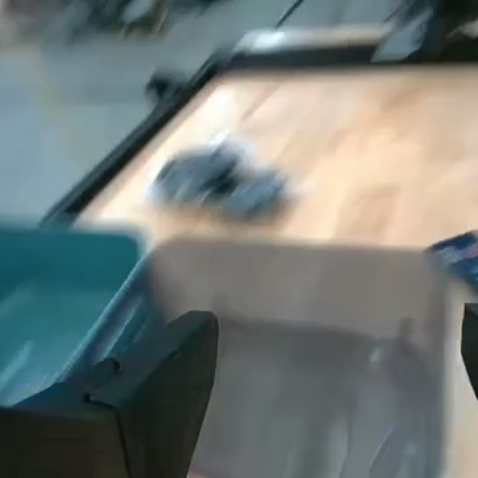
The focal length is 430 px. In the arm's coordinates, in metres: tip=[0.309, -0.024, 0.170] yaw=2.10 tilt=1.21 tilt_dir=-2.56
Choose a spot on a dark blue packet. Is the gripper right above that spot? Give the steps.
Dark blue packet: pixel (461, 254)
Going straight down, the gripper lands: below the picture
Offset right in the picture ~ 0.097 m
Offset up in the picture ~ 0.180 m
Picture right, in the arm's axes = (cos(yaw), sin(yaw)) = (cos(2.10), sin(2.10)) = (-0.505, 0.863)
Picture up, in the arm's axes = (-sin(yaw), cos(yaw)) = (-0.863, -0.505)
Move = offset right * picture right + offset up * picture up = 0.097 * (-0.505, 0.863) + 0.180 * (-0.863, -0.505) = (-0.204, -0.007) m
Goal = tip + move = (0.309, -0.024) + (-0.204, -0.007) = (0.105, -0.031) m
Distance to move = sqrt((-0.204)**2 + (-0.007)**2) = 0.204 m
Lined up (within 0.02 m)? 0.204 >= 0.02, so no
